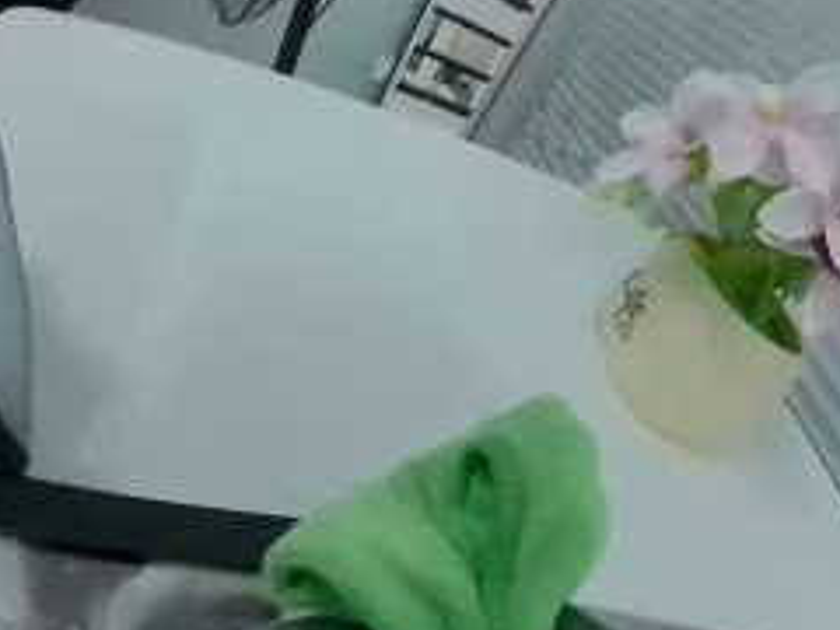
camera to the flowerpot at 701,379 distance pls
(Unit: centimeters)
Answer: Approx. 25.5 cm
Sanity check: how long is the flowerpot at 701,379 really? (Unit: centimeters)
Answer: Approx. 10.9 cm
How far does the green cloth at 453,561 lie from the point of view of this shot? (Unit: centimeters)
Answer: Approx. 9.8 cm
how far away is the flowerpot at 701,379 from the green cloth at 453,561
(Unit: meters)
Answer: Approx. 0.197 m
